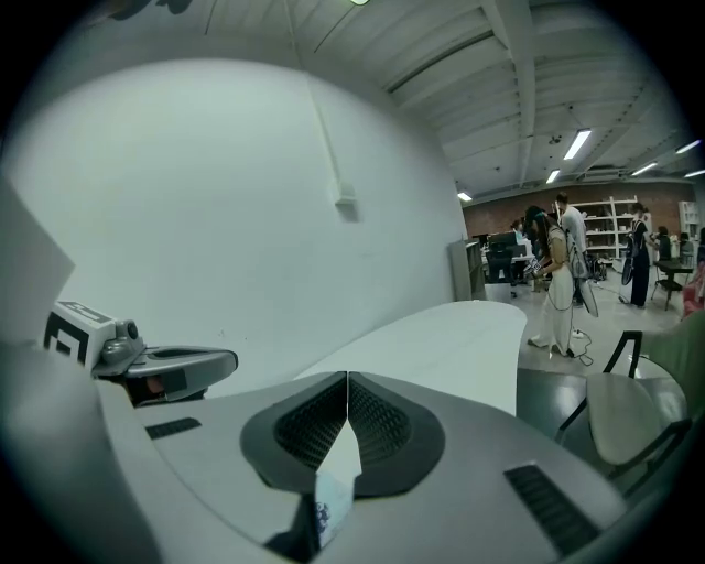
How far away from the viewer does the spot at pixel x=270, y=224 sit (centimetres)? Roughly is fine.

About 46 cm.

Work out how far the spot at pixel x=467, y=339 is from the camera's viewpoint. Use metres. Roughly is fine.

Its depth is about 0.46 m.

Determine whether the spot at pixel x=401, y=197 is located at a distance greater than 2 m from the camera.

no

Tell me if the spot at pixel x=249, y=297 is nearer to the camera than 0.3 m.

no

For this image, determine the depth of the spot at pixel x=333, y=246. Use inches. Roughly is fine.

24 in, roughly.

